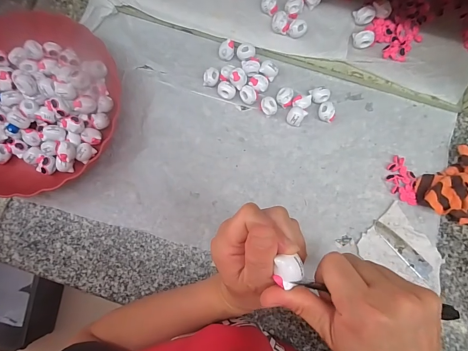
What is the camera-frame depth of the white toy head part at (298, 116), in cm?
39.8
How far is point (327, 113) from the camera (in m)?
0.391
